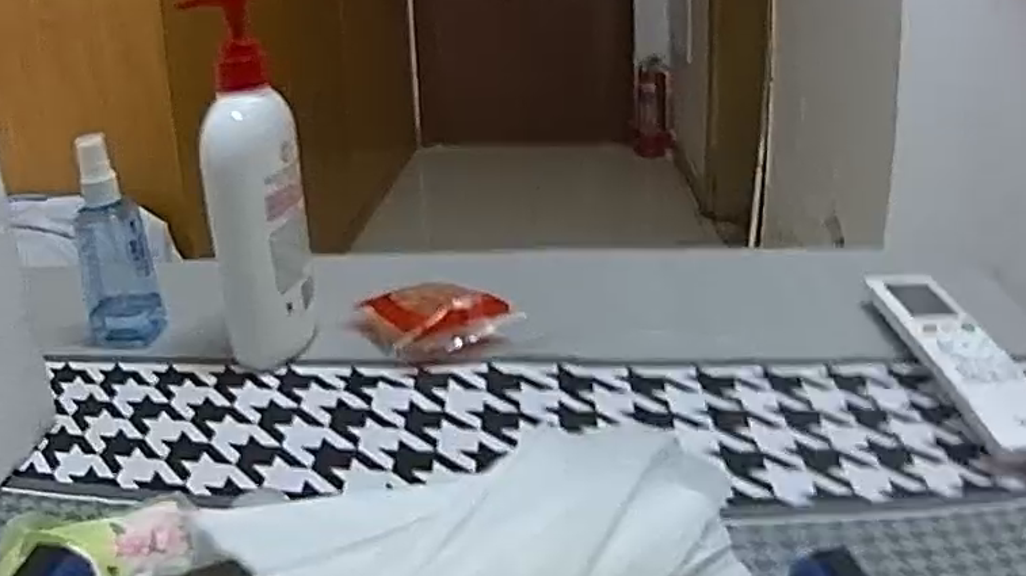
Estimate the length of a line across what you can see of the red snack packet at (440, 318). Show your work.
True size ~ 8.3 cm
Edge pixels: (365, 336), (510, 302)
Size in the image = sqrt((510 - 365)**2 + (336 - 302)**2) = 149 px
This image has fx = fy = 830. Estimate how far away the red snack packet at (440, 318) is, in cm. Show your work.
Depth = focal length * true size / size in the image = 830 * 8.3 / 149 = 46.2 cm
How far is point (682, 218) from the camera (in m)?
2.874
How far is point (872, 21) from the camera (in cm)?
124.5
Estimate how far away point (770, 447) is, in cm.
34.6
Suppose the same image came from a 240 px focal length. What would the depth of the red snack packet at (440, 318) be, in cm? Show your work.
Depth = focal length * true size / size in the image = 240 * 8.3 / 149 = 13.4 cm
